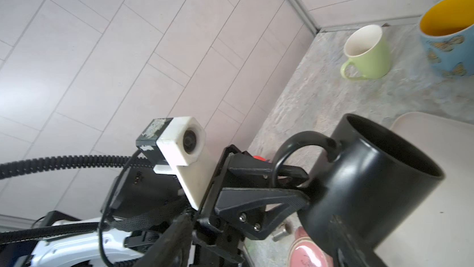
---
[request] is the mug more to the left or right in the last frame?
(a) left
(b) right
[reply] (b) right
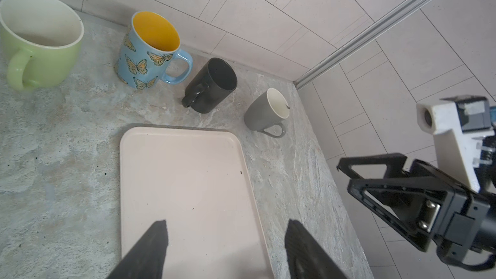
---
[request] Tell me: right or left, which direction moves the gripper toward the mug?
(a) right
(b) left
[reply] (b) left
